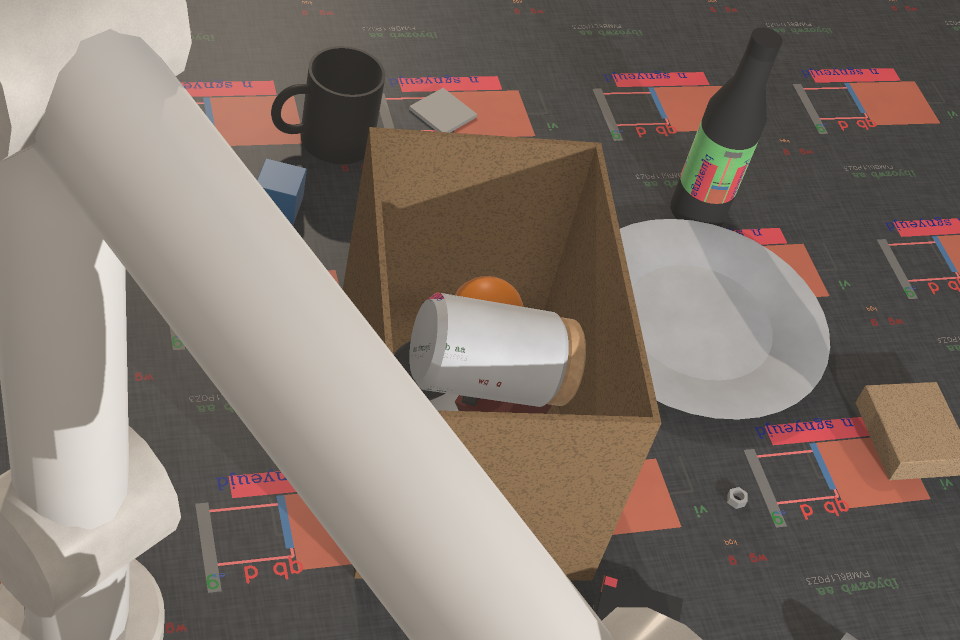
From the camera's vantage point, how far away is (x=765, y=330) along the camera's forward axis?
150.3cm

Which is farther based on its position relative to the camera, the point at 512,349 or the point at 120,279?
the point at 512,349

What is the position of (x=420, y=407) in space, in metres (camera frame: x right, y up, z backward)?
(-0.027, -0.040, -0.700)

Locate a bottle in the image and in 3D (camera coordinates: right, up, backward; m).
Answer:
(727,136), at (0.242, 0.179, -1.491)

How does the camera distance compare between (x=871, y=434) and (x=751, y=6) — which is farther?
(x=751, y=6)

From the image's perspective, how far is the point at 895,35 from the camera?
188.1 centimetres

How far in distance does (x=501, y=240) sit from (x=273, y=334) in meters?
0.712

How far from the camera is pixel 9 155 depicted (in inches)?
28.09

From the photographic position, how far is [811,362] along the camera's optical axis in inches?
57.97

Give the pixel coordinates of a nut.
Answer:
(737, 493)

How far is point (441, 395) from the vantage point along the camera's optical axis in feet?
4.302

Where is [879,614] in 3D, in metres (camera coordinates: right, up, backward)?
(0.343, -0.253, -1.310)

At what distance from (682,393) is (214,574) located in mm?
467

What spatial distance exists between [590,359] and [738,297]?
290 mm

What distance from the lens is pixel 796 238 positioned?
1.605 m

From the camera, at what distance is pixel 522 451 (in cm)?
112.8

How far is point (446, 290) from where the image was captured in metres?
1.429

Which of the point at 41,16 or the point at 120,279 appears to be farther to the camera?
the point at 120,279

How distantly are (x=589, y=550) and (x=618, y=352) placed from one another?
166 mm
